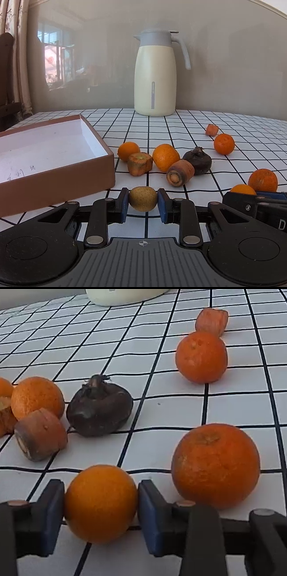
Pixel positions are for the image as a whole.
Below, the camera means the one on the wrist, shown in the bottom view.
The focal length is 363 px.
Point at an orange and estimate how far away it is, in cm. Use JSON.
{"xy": [101, 504], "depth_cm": 12.4}
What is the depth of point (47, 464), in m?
0.227
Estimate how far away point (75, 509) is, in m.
0.126
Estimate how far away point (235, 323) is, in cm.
35.1
